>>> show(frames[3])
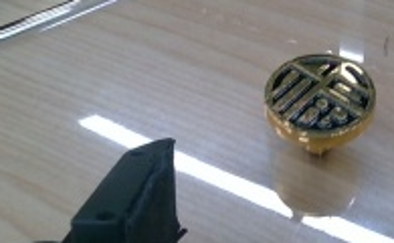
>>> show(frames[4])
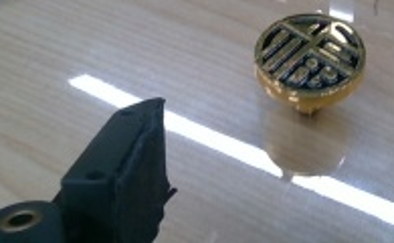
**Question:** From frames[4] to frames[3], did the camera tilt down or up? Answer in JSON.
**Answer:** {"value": "up"}

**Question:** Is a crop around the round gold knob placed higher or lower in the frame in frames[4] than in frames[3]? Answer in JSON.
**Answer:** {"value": "higher"}

